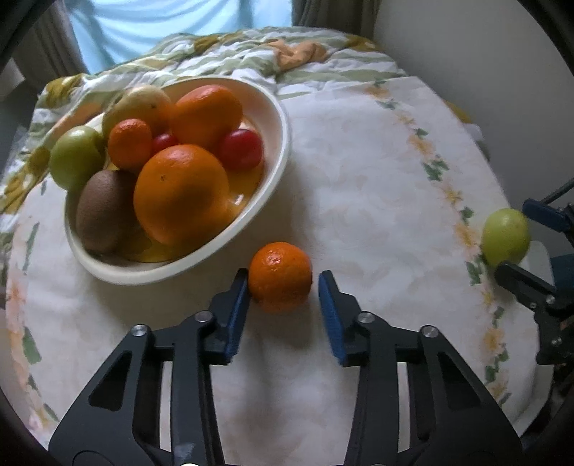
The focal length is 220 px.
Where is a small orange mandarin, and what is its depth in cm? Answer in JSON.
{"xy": [279, 276], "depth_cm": 9.9}
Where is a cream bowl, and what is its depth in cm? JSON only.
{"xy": [276, 169], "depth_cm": 12.4}
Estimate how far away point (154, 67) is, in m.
0.580
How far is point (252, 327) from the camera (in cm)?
11.8
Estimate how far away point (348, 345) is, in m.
0.067
